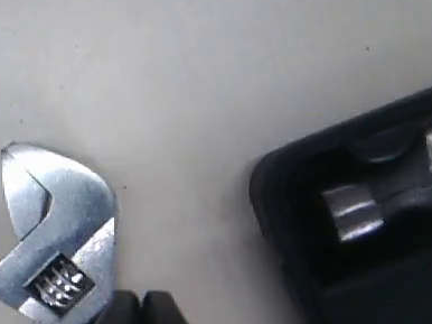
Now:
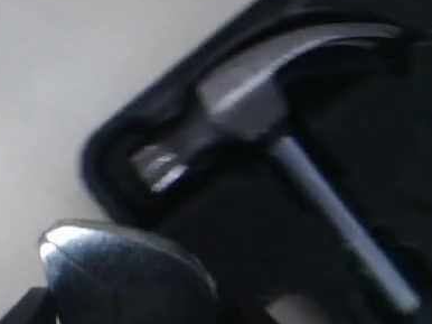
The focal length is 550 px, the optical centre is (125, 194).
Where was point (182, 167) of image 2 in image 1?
[379, 222]
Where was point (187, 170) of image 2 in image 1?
[381, 228]
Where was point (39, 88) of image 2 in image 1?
[222, 72]
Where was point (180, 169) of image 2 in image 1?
[376, 224]
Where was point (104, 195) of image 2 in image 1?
[279, 226]
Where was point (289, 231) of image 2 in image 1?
out of view
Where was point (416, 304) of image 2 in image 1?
out of view
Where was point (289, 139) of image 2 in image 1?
out of view
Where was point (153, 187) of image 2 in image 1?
[336, 235]
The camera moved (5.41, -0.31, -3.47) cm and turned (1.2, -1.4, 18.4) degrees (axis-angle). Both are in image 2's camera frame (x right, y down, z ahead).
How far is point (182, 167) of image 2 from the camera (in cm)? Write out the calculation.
In image 1: (379, 222)
Lens distortion: small
Corrected for the turn = (379, 222) rotated by (-1.2, 1.4, -18.4) degrees = (393, 149)
Shift in x = 393 - 182 = 211 px
Pixels from centre = 393 - 125 = 268 px
Depth = (focal length * move right - pixels from centre * move ahead) / shift = (550 * 5.41 - 268 * (-3.47)) / 211 = (2975.5 - (-929.96)) / 211 = 3905.46 / 211 = 18.5 cm
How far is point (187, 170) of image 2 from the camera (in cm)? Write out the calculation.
In image 1: (381, 228)
Lens distortion: small
Corrected for the turn = (381, 228) rotated by (-1.2, 1.4, -18.4) degrees = (397, 154)
Shift in x = 397 - 187 = 210 px
Pixels from centre = 397 - 125 = 272 px
Depth = (focal length * move right - pixels from centre * move ahead) / shift = (550 * 5.41 - 272 * (-3.47)) / 210 = (2975.5 - (-943.84)) / 210 = 3919.34 / 210 = 18.7 cm
